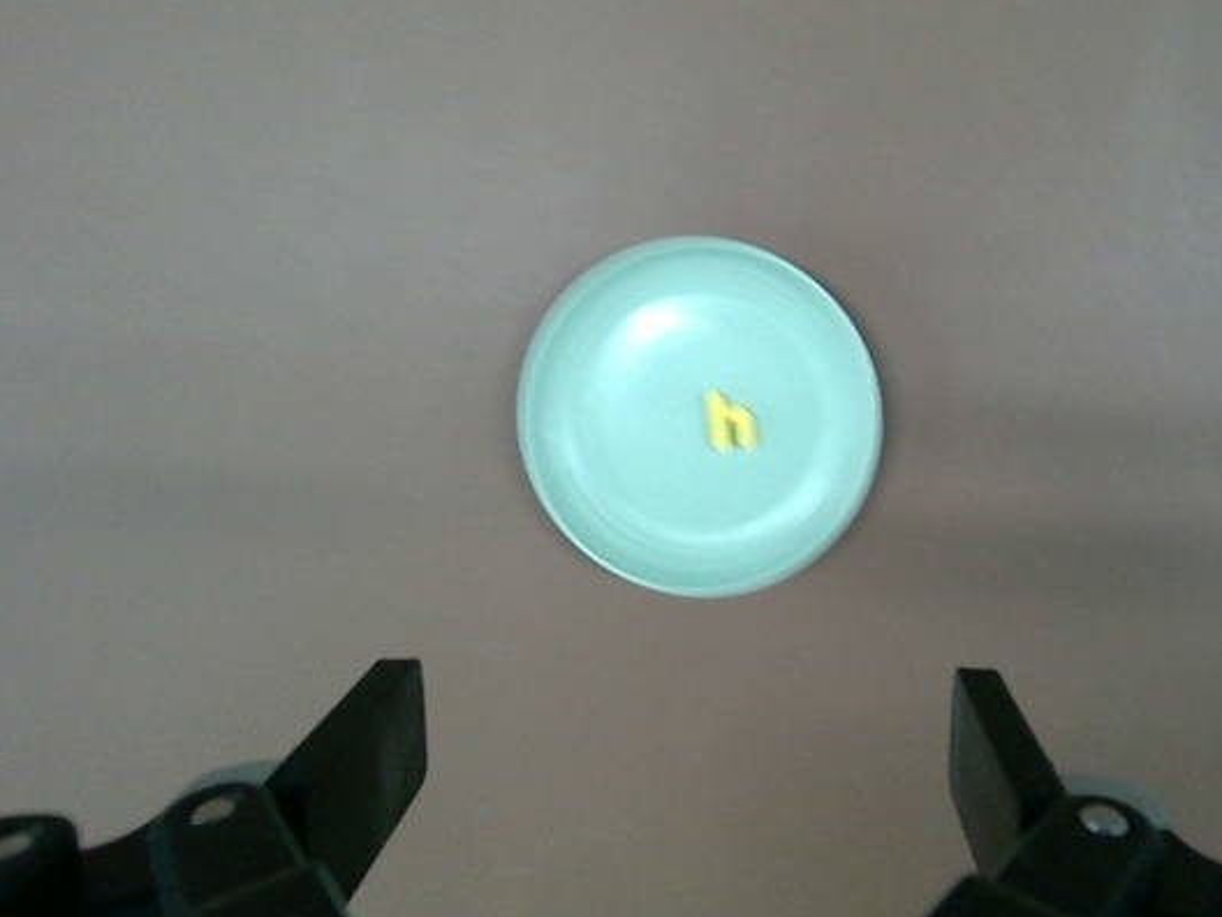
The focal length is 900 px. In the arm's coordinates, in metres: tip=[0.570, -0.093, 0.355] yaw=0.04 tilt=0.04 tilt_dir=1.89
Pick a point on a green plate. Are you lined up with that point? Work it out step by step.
Green plate: at (577, 478)
Spot straight below the gripper: (736, 452)
Error right in the picture ≈ -0.093 m
Error up in the picture ≈ -0.013 m
Picture right, in the arm's axes = (cos(yaw), sin(yaw)) = (cos(0.04), sin(0.04)) = (0.999, 0.040)
Picture up, in the arm's axes = (-sin(yaw), cos(yaw)) = (-0.040, 0.999)
Move = error right × picture right + error up × picture up = -0.093 × (0.999, 0.040) + (-0.013) × (-0.040, 0.999) = (-0.092, -0.017) m
Target = tip + move = (0.570, -0.093) + (-0.092, -0.017) = (0.478, -0.110) m
Length of the move = √((-0.092)² + (-0.017)²) = 0.094 m
Lined up (within 0.02 m)? 0.094 ≥ 0.02, so no
